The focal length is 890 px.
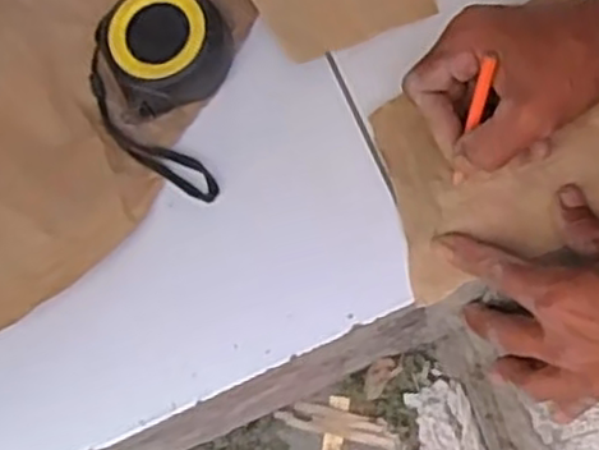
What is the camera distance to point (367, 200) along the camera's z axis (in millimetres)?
538

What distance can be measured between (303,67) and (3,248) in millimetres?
197

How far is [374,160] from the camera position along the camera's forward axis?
1.770ft

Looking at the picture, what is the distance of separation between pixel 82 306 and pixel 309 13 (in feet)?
0.72

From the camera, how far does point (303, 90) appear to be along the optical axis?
55.3 centimetres

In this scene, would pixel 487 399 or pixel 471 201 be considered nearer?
pixel 471 201

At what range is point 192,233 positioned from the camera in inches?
21.57

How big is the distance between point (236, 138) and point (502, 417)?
0.24 metres

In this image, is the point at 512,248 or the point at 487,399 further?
the point at 487,399

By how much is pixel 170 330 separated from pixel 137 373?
2.9cm

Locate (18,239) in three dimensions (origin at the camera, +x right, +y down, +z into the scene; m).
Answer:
(-0.151, 0.007, 0.524)

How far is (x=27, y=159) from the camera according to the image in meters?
0.54

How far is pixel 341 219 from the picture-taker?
539mm

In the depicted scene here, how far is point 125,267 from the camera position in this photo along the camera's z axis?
1.804 feet

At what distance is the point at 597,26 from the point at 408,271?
6.96 inches

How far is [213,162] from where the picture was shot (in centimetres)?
55.3

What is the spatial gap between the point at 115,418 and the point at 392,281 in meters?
0.17

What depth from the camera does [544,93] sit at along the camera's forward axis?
45.6 centimetres

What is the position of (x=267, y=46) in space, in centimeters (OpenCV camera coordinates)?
(-1.9, -11.1, 55.7)

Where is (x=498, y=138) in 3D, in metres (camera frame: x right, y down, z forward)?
(0.108, -0.046, 0.472)
